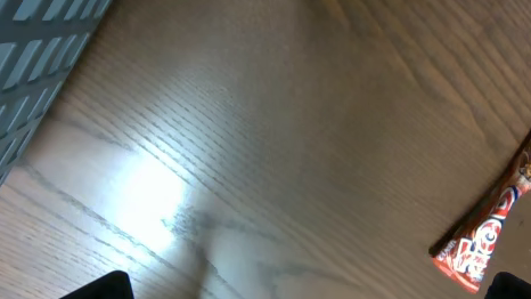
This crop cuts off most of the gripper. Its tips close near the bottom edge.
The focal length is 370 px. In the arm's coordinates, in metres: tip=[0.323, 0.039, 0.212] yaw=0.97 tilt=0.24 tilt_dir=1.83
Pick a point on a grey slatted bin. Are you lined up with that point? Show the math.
Grey slatted bin: pixel (25, 3)
Going straight down, the gripper lands at: (264, 130)
Offset right in the image ≈ -0.103 m
Offset up in the image ≈ 0.079 m
Image right, in the arm's axes = (cos(yaw), sin(yaw)) = (cos(0.97), sin(0.97)) = (0.565, 0.825)
Image up, in the arm's axes = (-sin(yaw), cos(yaw)) = (-0.825, 0.565)
Move = offset right × image right + offset up × image up = -0.103 × (0.565, 0.825) + 0.079 × (-0.825, 0.565) = (-0.123, -0.040) m
Goal = tip + move = (0.323, 0.039) + (-0.123, -0.040) = (0.200, -0.001) m
Distance to move = √((-0.123)² + (-0.040)²) = 0.129 m
Lined up (within 0.02 m)? 0.129 ≥ 0.02, so no
